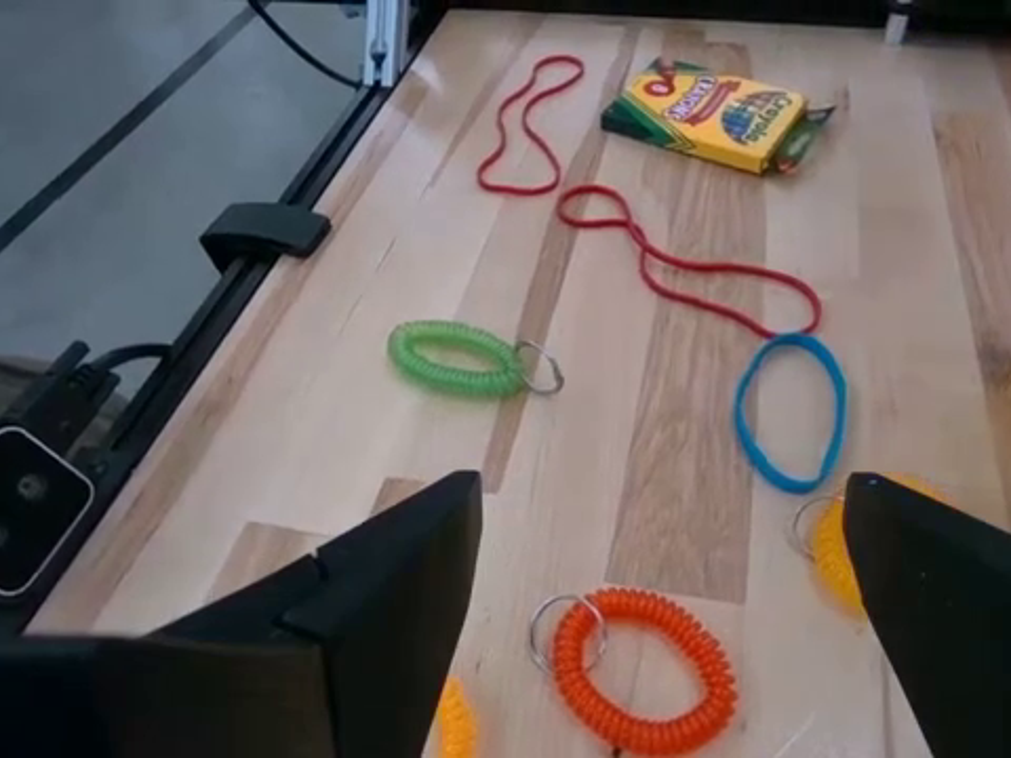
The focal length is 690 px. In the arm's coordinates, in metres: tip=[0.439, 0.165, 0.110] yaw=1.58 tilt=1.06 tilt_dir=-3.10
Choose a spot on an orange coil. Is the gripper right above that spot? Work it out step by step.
Orange coil: at (632, 607)
Where the gripper would land: (654, 708)
Offset right in the picture ≈ -0.006 m
Offset up in the picture ≈ 0.028 m
Picture right, in the arm's axes = (cos(yaw), sin(yaw)) = (cos(1.58), sin(1.58)) = (-0.009, 1.000)
Picture up, in the arm's axes = (-sin(yaw), cos(yaw)) = (-1.000, -0.009)
Move = offset right × picture right + offset up × picture up = -0.006 × (-0.009, 1.000) + 0.028 × (-1.000, -0.009) = (-0.028, -0.006) m
New position = tip + move = (0.439, 0.165) + (-0.028, -0.006) = (0.411, 0.159) m
Distance to move = √((-0.028)² + (-0.006)²) = 0.029 m
Lined up (within 0.02 m)? 0.029 ≥ 0.02, so no
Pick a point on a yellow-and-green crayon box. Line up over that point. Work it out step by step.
Yellow-and-green crayon box: at (727, 118)
Where the gripper would land: (654, 708)
Offset right in the picture ≈ 0.052 m
Offset up in the picture ≈ 0.290 m
Picture right, in the arm's axes = (cos(yaw), sin(yaw)) = (cos(1.58), sin(1.58)) = (-0.009, 1.000)
Picture up, in the arm's axes = (-sin(yaw), cos(yaw)) = (-1.000, -0.009)
Move = offset right × picture right + offset up × picture up = 0.052 × (-0.009, 1.000) + 0.290 × (-1.000, -0.009) = (-0.290, 0.049) m
New position = tip + move = (0.439, 0.165) + (-0.290, 0.049) = (0.149, 0.214) m
Distance to move = √((-0.290)² + 0.049²) = 0.294 m
Lined up to begin with (within 0.02 m)? 0.294 ≥ 0.02, so no
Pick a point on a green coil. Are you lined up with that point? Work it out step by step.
Green coil: at (474, 382)
Where the gripper would land: (654, 708)
Offset right in the picture ≈ -0.067 m
Offset up in the picture ≈ 0.120 m
Picture right, in the arm's axes = (cos(yaw), sin(yaw)) = (cos(1.58), sin(1.58)) = (-0.009, 1.000)
Picture up, in the arm's axes = (-sin(yaw), cos(yaw)) = (-1.000, -0.009)
Move = offset right × picture right + offset up × picture up = -0.067 × (-0.009, 1.000) + 0.120 × (-1.000, -0.009) = (-0.119, -0.068) m
New position = tip + move = (0.439, 0.165) + (-0.119, -0.068) = (0.320, 0.097) m
Distance to move = √((-0.119)² + (-0.068)²) = 0.137 m
Lined up (within 0.02 m)? 0.137 ≥ 0.02, so no
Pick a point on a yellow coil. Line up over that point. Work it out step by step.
Yellow coil: at (456, 716)
Where the gripper would land: (654, 708)
Offset right in the picture ≈ -0.058 m
Offset up in the picture ≈ -0.003 m
Picture right, in the arm's axes = (cos(yaw), sin(yaw)) = (cos(1.58), sin(1.58)) = (-0.009, 1.000)
Picture up, in the arm's axes = (-sin(yaw), cos(yaw)) = (-1.000, -0.009)
Move = offset right × picture right + offset up × picture up = -0.058 × (-0.009, 1.000) + (-0.003) × (-1.000, -0.009) = (0.004, -0.058) m
New position = tip + move = (0.439, 0.165) + (0.004, -0.058) = (0.443, 0.107) m
Distance to move = √(0.004² + (-0.058)²) = 0.058 m
Lined up to begin with (within 0.02 m)? 0.058 ≥ 0.02, so no
